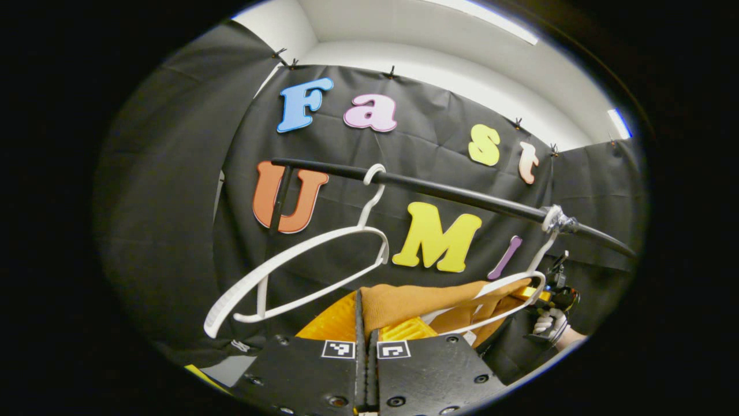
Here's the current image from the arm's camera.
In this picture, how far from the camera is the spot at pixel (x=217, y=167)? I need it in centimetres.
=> 52.2 cm
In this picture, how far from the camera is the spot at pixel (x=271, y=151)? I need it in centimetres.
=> 61.9 cm
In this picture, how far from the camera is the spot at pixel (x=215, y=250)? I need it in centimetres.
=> 58.4 cm
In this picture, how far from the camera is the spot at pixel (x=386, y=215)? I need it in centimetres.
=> 62.8 cm
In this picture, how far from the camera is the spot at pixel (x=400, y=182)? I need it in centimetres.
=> 18.2 cm
